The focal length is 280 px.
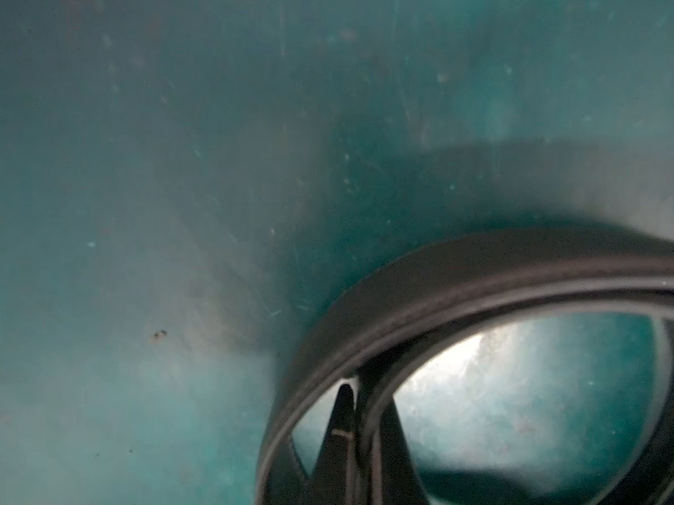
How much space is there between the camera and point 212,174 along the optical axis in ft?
0.275

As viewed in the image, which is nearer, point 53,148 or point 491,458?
point 53,148

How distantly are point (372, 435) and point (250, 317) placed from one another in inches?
2.02

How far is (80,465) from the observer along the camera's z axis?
0.414 ft

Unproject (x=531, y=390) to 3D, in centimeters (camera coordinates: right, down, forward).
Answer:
(7.2, 4.7, 10.0)

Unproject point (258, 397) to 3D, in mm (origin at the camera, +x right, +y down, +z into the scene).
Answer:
(-29, 51, 109)

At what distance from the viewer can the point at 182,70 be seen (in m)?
0.076

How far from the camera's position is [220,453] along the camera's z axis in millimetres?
119

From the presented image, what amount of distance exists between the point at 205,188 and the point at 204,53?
0.033 meters

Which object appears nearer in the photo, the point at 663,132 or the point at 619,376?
the point at 663,132

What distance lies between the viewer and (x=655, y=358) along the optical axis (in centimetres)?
9.3

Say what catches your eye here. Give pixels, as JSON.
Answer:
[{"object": "strap", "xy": [477, 261]}]

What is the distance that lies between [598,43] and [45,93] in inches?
5.72

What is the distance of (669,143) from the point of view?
0.072 m

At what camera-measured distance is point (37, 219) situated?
9.2 cm

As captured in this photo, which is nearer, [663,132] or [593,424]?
[663,132]

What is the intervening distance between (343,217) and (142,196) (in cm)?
6.0

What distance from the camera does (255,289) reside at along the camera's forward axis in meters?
0.095
